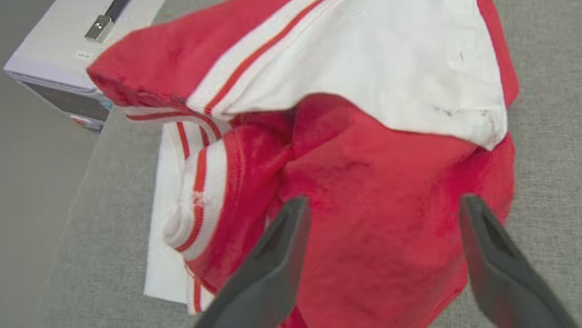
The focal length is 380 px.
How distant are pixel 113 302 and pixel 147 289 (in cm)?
3.0

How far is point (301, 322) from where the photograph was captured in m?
0.157

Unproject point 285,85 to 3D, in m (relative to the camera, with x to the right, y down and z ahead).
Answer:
(-0.002, -0.031, 0.154)

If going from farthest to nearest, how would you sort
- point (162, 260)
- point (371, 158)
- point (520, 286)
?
point (162, 260)
point (371, 158)
point (520, 286)

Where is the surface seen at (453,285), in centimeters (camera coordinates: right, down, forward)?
(7.3, 5.5, 15.8)

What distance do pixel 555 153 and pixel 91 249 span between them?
0.269 metres

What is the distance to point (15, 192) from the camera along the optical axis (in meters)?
0.781

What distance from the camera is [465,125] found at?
139mm

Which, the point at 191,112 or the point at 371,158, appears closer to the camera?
the point at 371,158

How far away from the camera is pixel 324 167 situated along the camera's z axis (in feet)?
0.478

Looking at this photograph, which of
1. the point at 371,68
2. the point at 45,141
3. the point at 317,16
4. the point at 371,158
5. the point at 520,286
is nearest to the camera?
the point at 520,286

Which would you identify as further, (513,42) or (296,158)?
(513,42)

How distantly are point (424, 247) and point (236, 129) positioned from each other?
0.092 meters

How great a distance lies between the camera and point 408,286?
13.1 cm

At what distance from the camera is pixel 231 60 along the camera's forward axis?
0.166 meters

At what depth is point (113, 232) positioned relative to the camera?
0.795 feet

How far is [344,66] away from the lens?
0.153 m

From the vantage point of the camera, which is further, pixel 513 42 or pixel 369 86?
pixel 513 42

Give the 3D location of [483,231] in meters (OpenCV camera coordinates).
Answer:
(0.045, 0.016, 0.080)

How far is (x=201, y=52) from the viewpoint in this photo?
0.168m

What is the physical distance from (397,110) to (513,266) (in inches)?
3.38

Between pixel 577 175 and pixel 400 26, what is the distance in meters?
0.116

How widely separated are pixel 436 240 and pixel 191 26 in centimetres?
13.7
